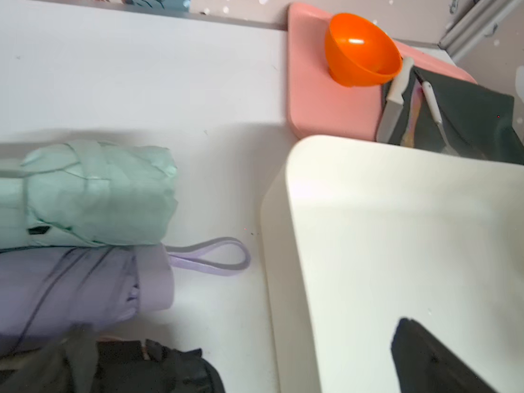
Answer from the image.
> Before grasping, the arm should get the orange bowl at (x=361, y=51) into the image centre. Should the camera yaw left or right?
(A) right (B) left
A
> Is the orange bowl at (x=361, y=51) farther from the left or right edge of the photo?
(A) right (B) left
B
